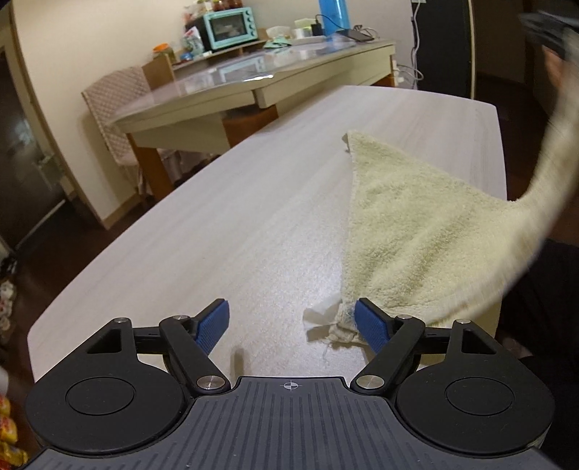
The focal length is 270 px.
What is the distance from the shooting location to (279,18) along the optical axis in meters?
1.451

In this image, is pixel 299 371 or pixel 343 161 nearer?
pixel 299 371

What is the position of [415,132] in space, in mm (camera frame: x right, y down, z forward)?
(180, -152, 340)

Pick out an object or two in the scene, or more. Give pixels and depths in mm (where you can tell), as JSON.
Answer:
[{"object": "cream terry towel", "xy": [416, 231], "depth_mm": 201}, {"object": "pale wooden table", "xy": [235, 224], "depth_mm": 264}, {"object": "chair", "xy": [119, 105]}]

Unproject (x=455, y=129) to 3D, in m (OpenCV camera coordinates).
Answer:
(0.252, -0.167, 0.332)

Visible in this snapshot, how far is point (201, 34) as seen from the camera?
4.531ft

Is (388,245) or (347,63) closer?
(388,245)

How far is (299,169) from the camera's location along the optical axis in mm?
318

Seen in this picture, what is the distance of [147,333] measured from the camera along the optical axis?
84 mm

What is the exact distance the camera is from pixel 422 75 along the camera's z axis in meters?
1.024

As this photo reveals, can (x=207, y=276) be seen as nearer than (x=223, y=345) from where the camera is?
No

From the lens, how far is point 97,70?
1.097 meters

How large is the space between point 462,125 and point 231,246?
1.271 ft

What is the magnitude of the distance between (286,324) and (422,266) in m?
0.101

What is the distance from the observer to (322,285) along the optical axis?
0.625 feet

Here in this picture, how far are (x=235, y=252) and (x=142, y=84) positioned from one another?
67.58 inches

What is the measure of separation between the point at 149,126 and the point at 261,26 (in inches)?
68.02

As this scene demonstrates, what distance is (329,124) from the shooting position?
410mm
